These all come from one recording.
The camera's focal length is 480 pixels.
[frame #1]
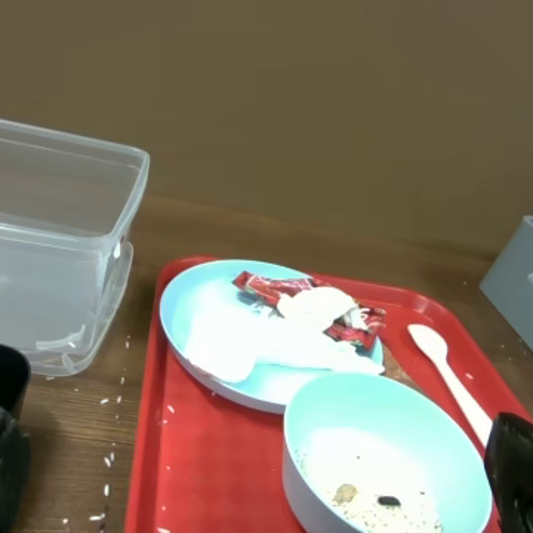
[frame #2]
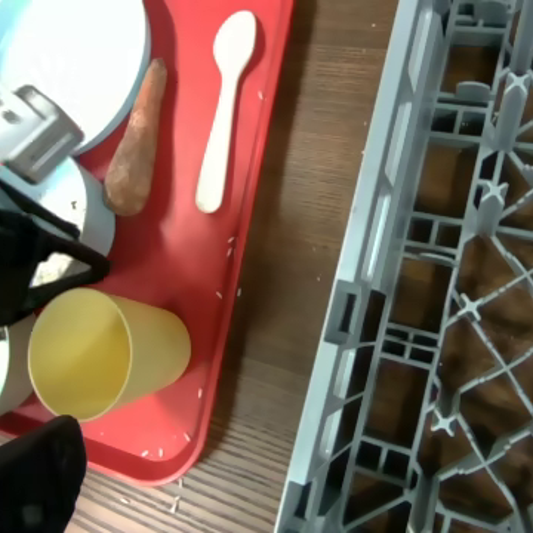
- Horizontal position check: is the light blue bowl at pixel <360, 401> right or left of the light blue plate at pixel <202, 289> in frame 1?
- right
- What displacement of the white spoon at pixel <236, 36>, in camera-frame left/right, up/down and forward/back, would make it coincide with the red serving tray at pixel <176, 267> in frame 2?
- left by 4.4 cm, down by 17.6 cm and back by 0.3 cm
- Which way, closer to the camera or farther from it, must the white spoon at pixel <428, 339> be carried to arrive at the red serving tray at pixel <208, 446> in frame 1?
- closer
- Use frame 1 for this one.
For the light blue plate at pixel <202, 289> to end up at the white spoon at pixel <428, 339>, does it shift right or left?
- right
